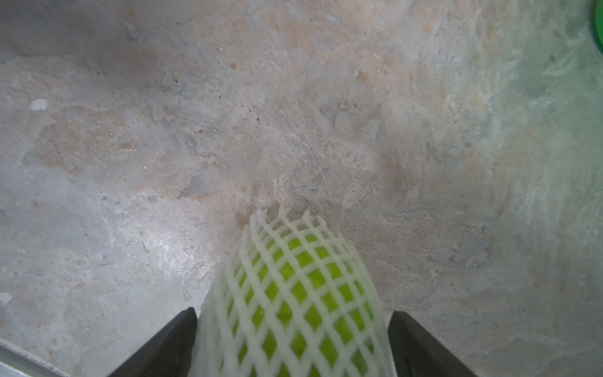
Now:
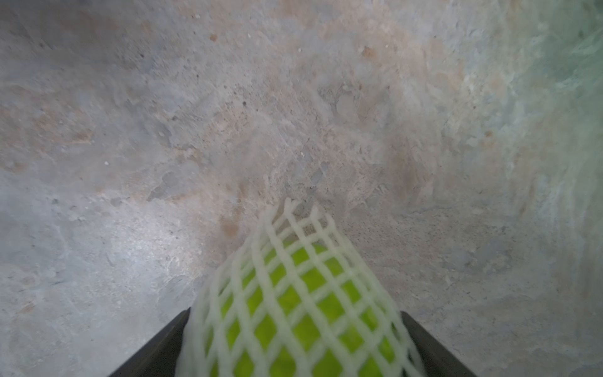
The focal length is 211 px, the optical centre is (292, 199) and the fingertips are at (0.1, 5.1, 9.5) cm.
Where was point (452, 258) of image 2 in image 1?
[436, 253]
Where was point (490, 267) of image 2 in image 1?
[471, 262]
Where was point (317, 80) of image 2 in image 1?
[318, 100]
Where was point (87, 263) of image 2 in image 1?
[127, 249]
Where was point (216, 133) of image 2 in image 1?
[235, 143]
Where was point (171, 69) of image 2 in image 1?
[199, 92]
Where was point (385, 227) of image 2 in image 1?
[376, 225]
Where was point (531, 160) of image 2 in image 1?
[508, 168]
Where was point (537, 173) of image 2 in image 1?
[514, 180]
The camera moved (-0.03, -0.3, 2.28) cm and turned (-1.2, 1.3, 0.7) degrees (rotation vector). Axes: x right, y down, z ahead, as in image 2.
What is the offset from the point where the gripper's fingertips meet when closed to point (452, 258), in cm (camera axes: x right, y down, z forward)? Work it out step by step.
Same point in image 1: (436, 253)
Lens distortion: small
Without the rotation = (436, 253) rotated by (1.2, -1.3, -0.7) degrees = (429, 246)
Parallax in x = 429 − 452 = -23 px
Pixels from centre = 429 − 292 = 137 px
Depth = (focal length × move right − pixels from centre × move ahead) / parallax = (211 × (-0.03) − 137 × 2.28) / (-23) = (-6.33 − 312.36) / (-23) = -318.69 / (-23) = 13.9 cm
Right of the camera ≈ 10.6 cm
Down from the camera ≈ 3.6 cm
Offset = (right, down, depth) − fingertips = (10.6, 3.6, 13.9) − (0.1, 5.1, 9.5) = (10.5, -1.5, 4.4) cm
Between the fingers? no
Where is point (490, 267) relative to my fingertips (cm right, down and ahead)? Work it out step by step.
Same point in image 1: (471, 262)
Lens distortion: small
Without the rotation = (471, 262) rotated by (1.2, -1.3, -0.7) degrees = (463, 254)
Parallax in x = 463 − 490 = -27 px
Pixels from centre = 463 − 292 = 171 px
Depth = (focal length × move right − pixels from centre × move ahead) / parallax = (211 × (-0.03) − 171 × 2.28) / (-27) = (-6.33 − 389.88) / (-27) = -396.21 / (-27) = 14.7 cm
Right of the camera ≈ 13.8 cm
Down from the camera ≈ 4.4 cm
Offset = (right, down, depth) − fingertips = (13.8, 4.4, 14.7) − (0.1, 5.1, 9.5) = (13.7, -0.7, 5.2) cm
Between the fingers? no
